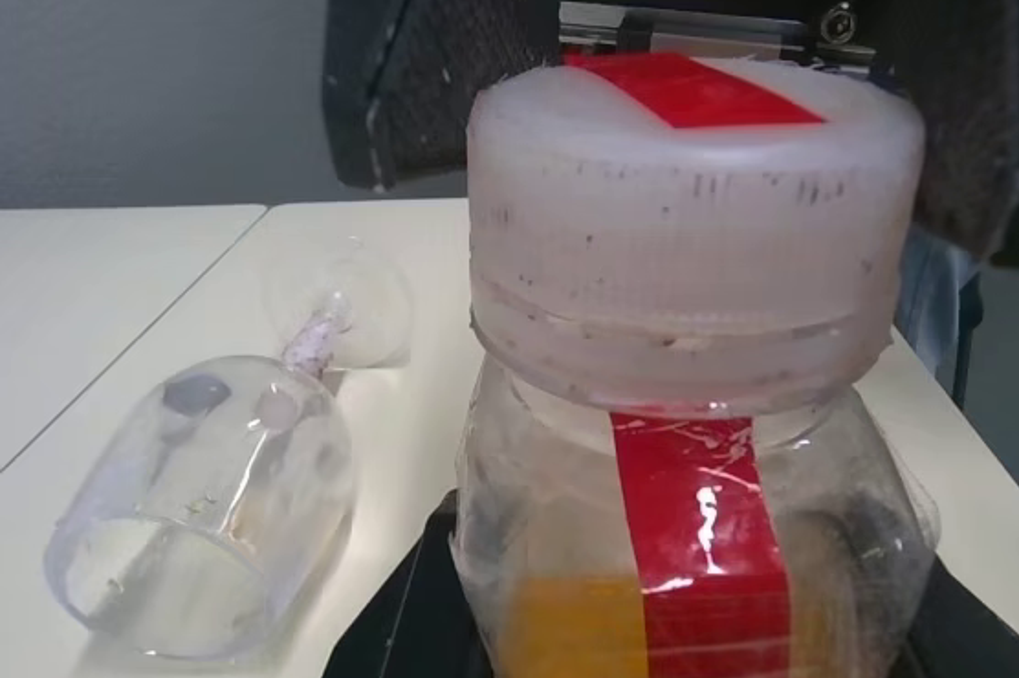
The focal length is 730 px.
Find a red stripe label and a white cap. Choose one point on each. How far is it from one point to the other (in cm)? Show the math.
Red stripe label: pixel (715, 583), depth: about 5.5 cm
White cap: pixel (682, 270), depth: about 5.4 cm
Gap across the image: about 2.4 cm
Depth gap = 5.5 - 5.4 = 0.1 cm
Distance = sqrt(gap across the image^2 + depth gap^2) = sqrt(2.4^2 + 0.1^2) = 2.4 cm
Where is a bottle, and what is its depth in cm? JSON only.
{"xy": [693, 554], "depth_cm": 5.6}
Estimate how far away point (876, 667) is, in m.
0.063
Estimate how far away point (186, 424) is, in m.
0.221
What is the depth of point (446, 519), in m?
0.077
